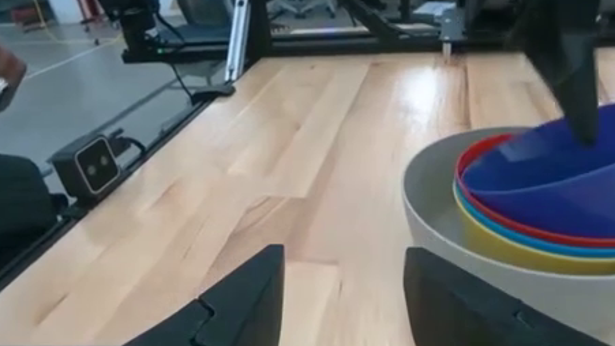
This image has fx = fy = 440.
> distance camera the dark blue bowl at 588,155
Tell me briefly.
The depth of the dark blue bowl at 588,155 is 252mm.
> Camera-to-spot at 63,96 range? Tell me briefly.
The depth of the spot at 63,96 is 3242mm.
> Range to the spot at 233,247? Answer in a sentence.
The camera's distance to the spot at 233,247 comes out to 345mm.
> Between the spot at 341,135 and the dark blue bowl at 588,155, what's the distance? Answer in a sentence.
The distance from the spot at 341,135 to the dark blue bowl at 588,155 is 274mm.
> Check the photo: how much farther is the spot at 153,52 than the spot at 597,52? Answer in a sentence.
Along the depth axis, the spot at 153,52 lies beyond the spot at 597,52 by 251mm.
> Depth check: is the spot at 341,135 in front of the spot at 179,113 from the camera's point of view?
yep
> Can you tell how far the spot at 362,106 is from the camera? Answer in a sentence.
In camera coordinates, the spot at 362,106 has a depth of 557mm.
